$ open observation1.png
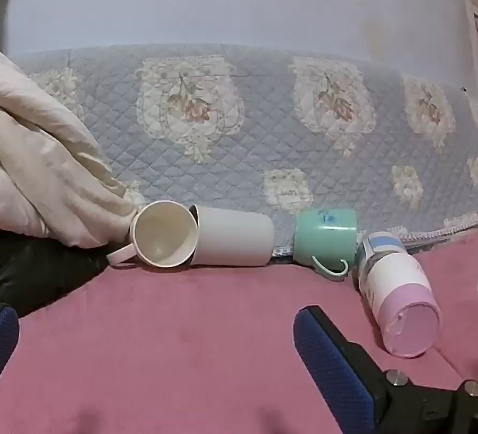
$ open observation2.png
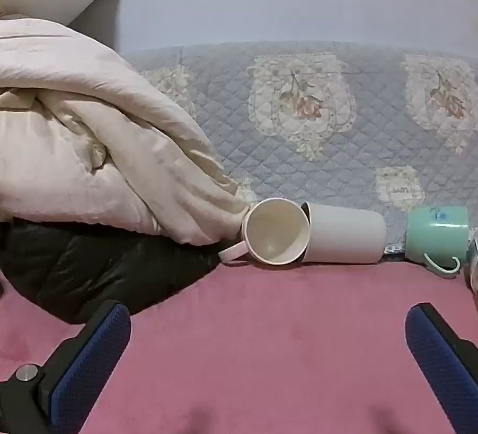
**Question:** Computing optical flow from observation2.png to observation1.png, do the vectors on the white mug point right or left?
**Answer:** left

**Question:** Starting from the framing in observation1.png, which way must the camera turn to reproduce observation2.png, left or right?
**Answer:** left

